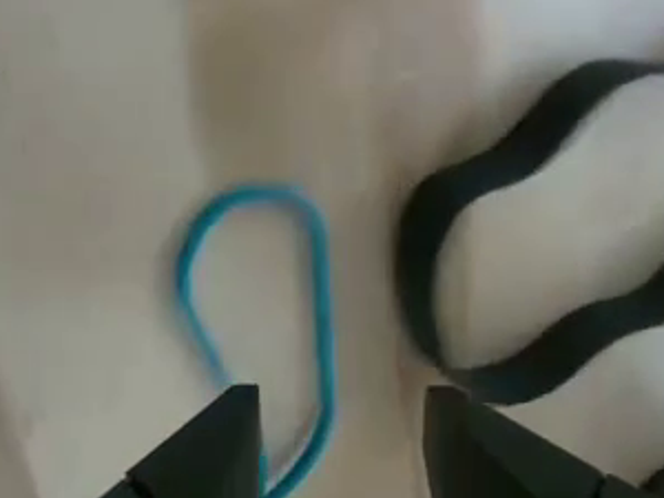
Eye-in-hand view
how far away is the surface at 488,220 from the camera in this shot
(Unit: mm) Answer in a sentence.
The photo places the surface at 488,220 at a depth of 163 mm.

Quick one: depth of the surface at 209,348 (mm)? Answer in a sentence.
The camera sees the surface at 209,348 at a depth of 140 mm.

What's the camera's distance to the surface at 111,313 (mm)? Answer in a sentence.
The estimated depth of the surface at 111,313 from the camera is 130 mm.

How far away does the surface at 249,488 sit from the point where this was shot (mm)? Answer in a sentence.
The estimated depth of the surface at 249,488 from the camera is 82 mm.

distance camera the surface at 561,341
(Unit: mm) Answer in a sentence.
The surface at 561,341 lies at roughly 182 mm from the camera.

